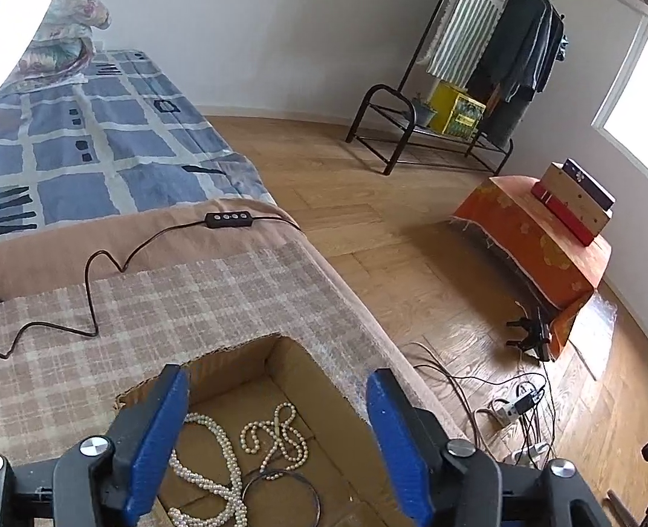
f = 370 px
the depth at point <13, 182>?

42.4 centimetres

Which of these two is further from the camera: point <255, 434>, point <182, 269>?

point <182, 269>

What's the distance from my viewpoint to point <315, 341>?

41.7 centimetres

Is point <261, 515> nearer to the point the photo was taken from than point <385, 163>?

yes

distance camera point <159, 426>

8.1 centimetres

